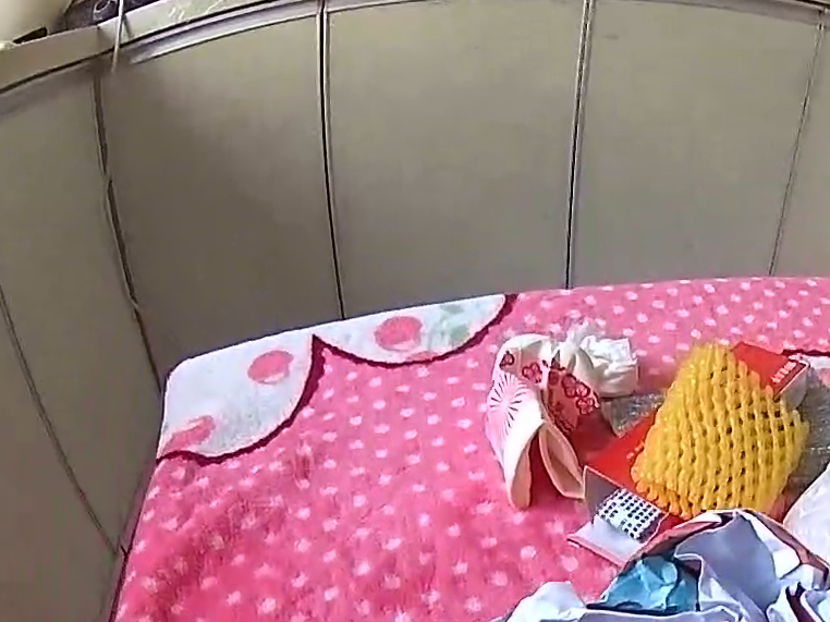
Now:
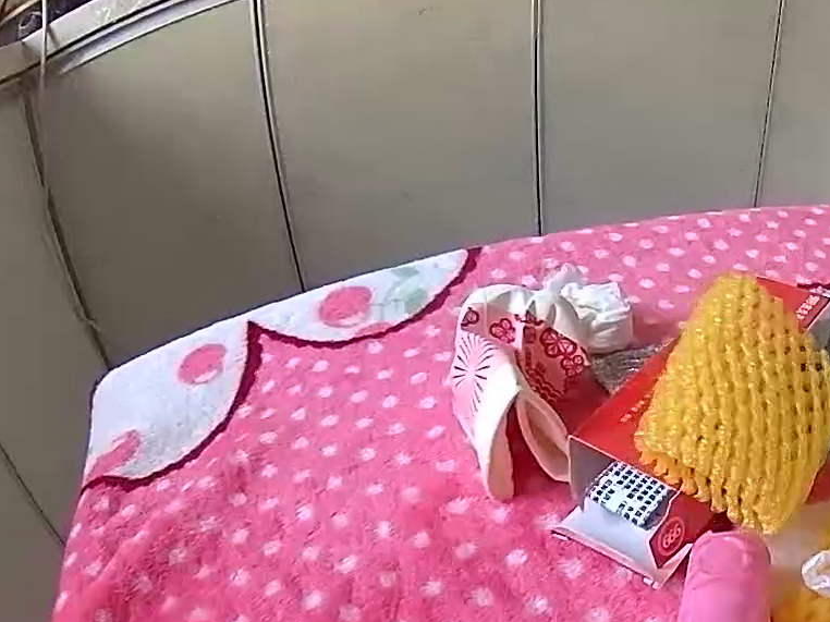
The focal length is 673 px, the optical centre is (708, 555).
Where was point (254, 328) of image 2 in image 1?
[317, 342]
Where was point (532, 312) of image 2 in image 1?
[556, 359]
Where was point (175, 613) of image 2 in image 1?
[244, 567]
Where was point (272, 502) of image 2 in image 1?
[332, 489]
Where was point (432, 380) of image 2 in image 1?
[470, 405]
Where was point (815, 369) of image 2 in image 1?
[777, 427]
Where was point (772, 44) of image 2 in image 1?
[801, 108]
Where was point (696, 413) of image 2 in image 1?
[677, 450]
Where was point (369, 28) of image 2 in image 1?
[426, 61]
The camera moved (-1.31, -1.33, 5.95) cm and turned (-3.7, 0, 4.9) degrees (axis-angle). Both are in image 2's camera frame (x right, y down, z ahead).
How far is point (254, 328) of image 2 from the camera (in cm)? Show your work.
Same point in image 1: (317, 342)
Lens distortion: too large to triangulate
Estimated depth ≈ 26.9 cm
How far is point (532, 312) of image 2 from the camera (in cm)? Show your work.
Same point in image 1: (556, 359)
Lens distortion: too large to triangulate
Estimated depth ≈ 23.5 cm
